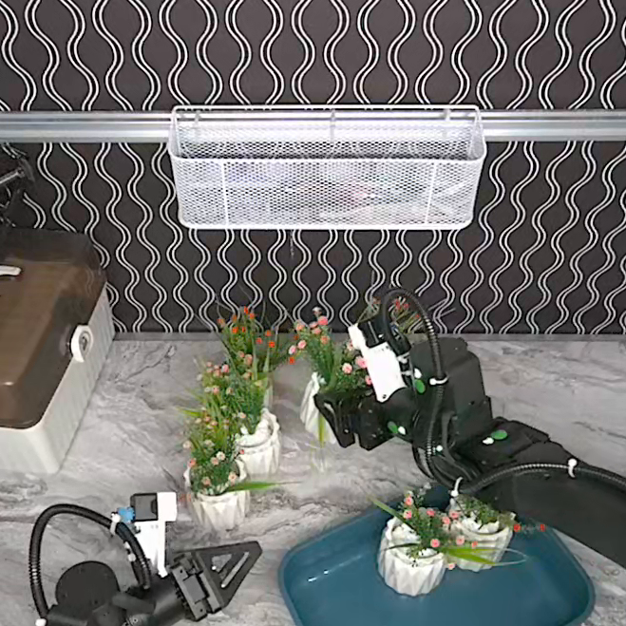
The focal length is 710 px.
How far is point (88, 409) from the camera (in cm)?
112.3
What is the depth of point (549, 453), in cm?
64.6
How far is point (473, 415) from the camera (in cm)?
69.2
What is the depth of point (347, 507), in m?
1.021
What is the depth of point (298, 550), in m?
0.901
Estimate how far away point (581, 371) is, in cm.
117.7
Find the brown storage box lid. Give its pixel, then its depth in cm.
(29, 318), 96.9 cm
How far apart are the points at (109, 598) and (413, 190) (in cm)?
66.2
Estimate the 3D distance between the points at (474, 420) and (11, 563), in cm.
65.6
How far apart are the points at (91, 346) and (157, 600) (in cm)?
46.1
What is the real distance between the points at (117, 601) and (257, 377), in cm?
41.9
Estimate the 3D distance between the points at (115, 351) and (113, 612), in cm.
62.5
